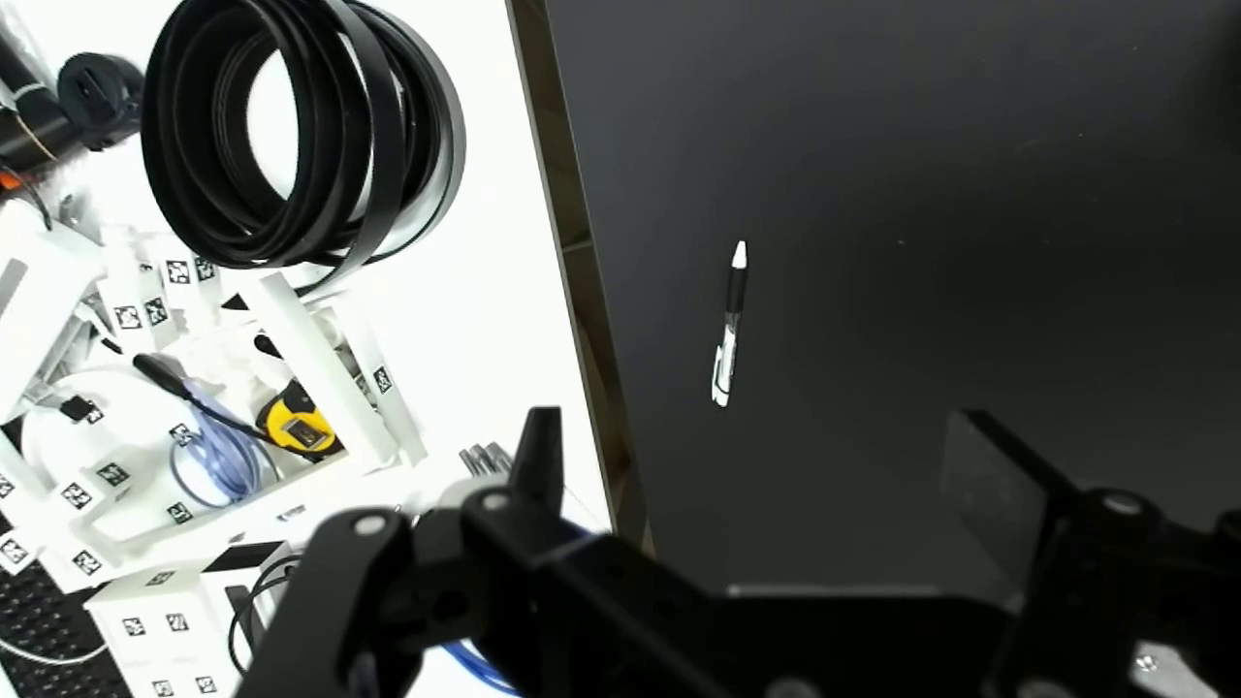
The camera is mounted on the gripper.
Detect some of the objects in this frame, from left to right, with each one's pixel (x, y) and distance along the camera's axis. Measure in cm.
white marker-tagged block: [19, 547]; 63.5 cm
white marker-tagged block: [23, 493]; 62.5 cm
white plastic box: [45, 274]; 55.8 cm
white marker-tagged block: [82, 551]; 58.5 cm
white marker-tagged block: [93, 490]; 57.0 cm
black cable: [153, 368]; 60.8 cm
white plastic box: [165, 629]; 68.4 cm
white marker-tagged block: [190, 281]; 58.7 cm
blue cable coil: [234, 460]; 60.8 cm
yellow tape measure: [292, 420]; 58.5 cm
black rubber strip roll: [375, 121]; 48.0 cm
pen: [725, 354]; 55.2 cm

